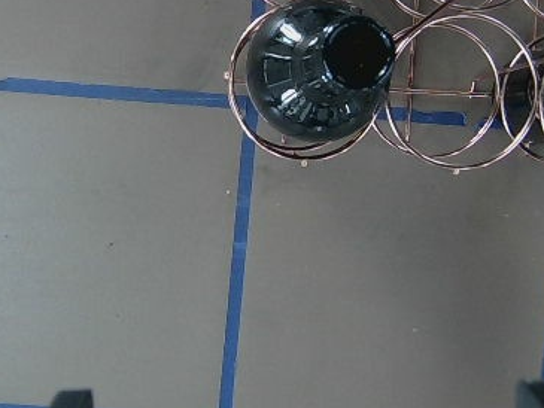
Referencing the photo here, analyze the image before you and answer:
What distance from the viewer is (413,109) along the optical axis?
49.4 cm

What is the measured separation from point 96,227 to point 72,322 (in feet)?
0.239

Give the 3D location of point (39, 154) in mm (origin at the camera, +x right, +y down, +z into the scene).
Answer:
(-166, -35, 485)

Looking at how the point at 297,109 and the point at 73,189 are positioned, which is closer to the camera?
the point at 297,109

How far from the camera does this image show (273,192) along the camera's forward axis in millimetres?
498

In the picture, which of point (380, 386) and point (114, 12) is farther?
point (380, 386)

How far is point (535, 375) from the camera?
0.532 metres

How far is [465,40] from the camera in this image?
0.486 metres

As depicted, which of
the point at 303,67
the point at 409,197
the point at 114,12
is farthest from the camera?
the point at 409,197

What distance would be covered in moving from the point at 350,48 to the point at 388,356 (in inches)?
13.36

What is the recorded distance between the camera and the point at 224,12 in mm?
474

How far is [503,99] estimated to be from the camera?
0.438m

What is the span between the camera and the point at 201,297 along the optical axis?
1.670 ft

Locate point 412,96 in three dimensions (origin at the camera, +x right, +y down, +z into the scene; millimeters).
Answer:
(100, -78, 492)

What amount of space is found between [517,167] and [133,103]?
0.281m

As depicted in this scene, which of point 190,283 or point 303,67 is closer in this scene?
point 303,67

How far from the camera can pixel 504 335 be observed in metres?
0.525

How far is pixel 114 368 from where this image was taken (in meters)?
0.515

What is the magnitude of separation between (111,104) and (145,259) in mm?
115

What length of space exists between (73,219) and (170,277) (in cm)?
8.1

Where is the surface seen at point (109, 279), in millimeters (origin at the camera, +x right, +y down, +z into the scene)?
(-118, 54, 503)

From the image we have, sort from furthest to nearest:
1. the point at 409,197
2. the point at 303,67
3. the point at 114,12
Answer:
1. the point at 409,197
2. the point at 114,12
3. the point at 303,67

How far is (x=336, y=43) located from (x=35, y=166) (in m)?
0.318
